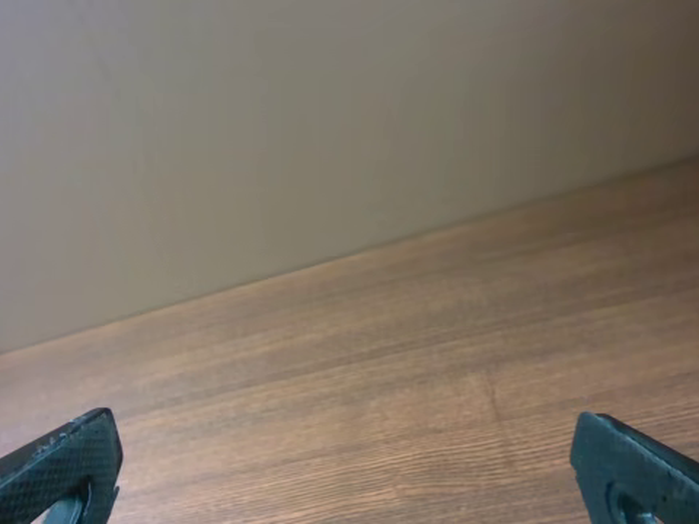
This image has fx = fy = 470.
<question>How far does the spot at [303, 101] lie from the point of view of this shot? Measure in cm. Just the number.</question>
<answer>53.1</answer>
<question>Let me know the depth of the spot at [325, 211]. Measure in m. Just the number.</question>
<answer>0.598</answer>
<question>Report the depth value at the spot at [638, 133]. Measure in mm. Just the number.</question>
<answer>559</answer>
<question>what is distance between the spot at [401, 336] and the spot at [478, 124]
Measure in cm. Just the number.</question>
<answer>27.5</answer>
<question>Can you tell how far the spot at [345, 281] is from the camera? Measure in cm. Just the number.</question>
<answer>57.0</answer>
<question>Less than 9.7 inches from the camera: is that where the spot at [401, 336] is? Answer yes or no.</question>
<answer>No</answer>
